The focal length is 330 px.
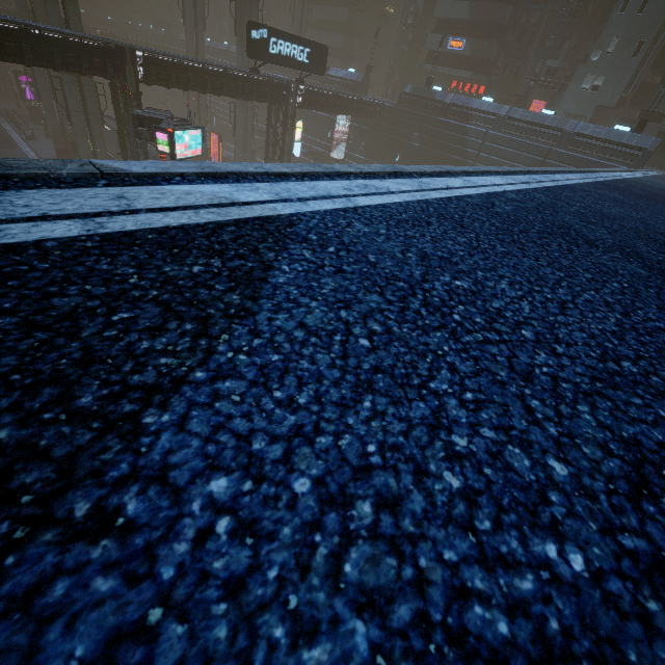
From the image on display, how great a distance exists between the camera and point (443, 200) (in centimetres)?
341

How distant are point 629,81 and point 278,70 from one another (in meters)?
42.2

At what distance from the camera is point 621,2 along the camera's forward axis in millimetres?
31484

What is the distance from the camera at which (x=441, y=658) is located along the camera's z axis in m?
0.57

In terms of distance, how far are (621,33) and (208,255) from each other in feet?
166

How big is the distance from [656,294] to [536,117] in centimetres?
3633

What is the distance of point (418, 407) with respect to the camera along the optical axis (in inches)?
40.6

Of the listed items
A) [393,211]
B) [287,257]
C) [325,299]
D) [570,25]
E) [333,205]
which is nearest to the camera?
[325,299]

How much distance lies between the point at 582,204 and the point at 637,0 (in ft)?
150

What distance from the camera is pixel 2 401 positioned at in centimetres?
79

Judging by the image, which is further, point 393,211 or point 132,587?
point 393,211

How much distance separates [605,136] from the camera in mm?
26500

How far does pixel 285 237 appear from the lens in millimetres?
1873

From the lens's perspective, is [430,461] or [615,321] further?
[615,321]

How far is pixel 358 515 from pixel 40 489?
649 millimetres

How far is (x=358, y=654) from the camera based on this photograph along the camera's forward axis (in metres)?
0.56

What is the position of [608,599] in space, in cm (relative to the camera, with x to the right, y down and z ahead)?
(58, 56, 70)

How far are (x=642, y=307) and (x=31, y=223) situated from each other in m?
3.35

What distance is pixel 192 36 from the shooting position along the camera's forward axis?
1548 inches

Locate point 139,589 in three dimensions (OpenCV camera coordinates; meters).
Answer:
(-0.33, 0.44, 0.57)

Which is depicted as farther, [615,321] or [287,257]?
[615,321]

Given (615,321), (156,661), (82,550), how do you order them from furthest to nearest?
(615,321), (82,550), (156,661)

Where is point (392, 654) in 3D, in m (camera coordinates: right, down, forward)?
(0.10, 0.55, 0.57)
